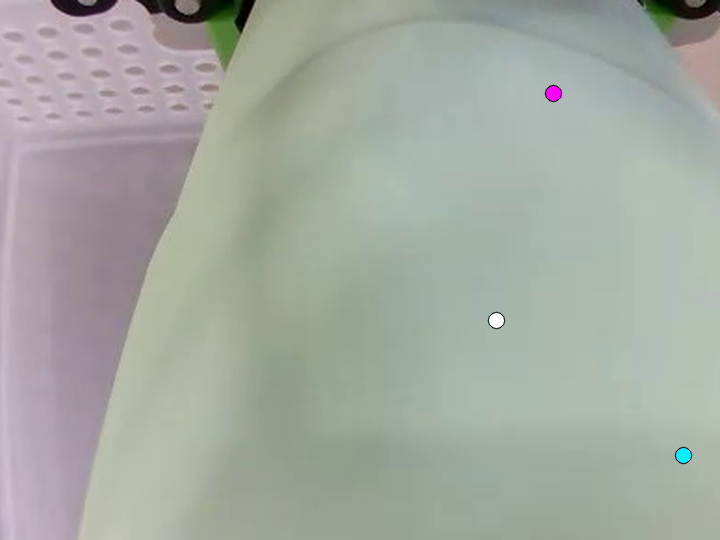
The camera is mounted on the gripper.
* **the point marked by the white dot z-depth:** 5.2 cm
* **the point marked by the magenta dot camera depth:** 6.8 cm
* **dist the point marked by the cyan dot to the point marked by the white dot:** 1.8 cm
